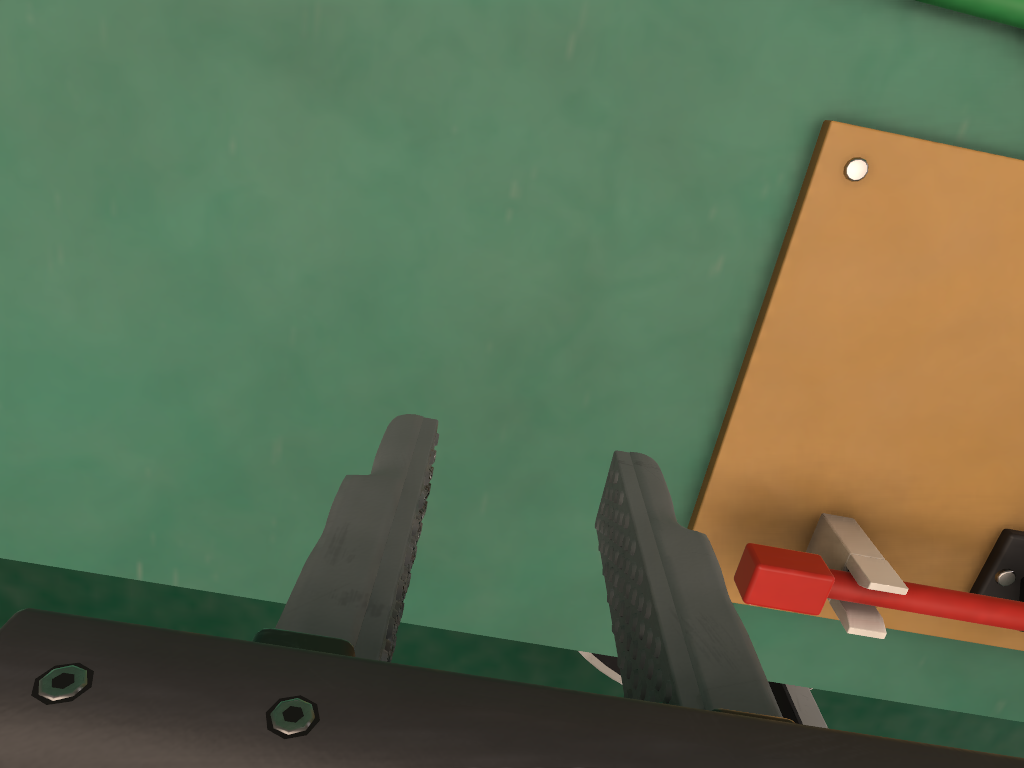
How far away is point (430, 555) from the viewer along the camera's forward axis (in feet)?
1.156

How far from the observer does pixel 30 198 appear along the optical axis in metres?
0.289

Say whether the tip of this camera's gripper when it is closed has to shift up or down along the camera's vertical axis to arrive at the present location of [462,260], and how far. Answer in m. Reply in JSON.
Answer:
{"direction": "up", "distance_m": 0.071}

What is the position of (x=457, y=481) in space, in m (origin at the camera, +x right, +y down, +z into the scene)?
(-0.026, 0.046, 0.336)

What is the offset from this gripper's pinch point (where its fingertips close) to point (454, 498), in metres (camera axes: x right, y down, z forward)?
(-0.029, 0.034, 0.176)

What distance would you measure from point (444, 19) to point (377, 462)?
0.636ft

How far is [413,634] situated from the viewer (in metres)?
1.447

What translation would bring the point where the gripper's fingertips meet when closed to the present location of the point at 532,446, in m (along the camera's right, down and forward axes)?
(0.008, 0.009, 0.165)

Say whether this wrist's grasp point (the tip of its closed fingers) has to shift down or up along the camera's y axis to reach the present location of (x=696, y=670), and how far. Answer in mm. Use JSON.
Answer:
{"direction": "down", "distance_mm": 20}

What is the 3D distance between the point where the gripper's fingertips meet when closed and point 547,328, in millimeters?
151

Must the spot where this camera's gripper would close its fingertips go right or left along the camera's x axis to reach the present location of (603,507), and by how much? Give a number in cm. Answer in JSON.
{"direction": "right", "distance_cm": 1.9}

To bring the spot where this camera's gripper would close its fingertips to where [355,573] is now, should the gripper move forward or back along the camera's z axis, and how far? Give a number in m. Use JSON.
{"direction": "back", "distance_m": 0.059}

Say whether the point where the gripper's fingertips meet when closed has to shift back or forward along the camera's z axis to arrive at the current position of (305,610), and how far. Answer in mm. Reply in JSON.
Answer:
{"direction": "back", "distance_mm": 67}

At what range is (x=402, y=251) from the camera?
0.969 feet

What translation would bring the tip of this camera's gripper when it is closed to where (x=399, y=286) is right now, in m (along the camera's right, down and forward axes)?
(-0.049, -0.061, 0.137)

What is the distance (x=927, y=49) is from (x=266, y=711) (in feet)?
1.003

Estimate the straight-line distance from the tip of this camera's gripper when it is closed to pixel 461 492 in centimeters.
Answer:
18.0

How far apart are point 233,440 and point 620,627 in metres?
0.251

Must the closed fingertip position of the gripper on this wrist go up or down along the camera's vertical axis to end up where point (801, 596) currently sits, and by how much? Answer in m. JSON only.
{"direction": "down", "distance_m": 0.065}

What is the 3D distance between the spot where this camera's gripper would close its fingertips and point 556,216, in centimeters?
15.4
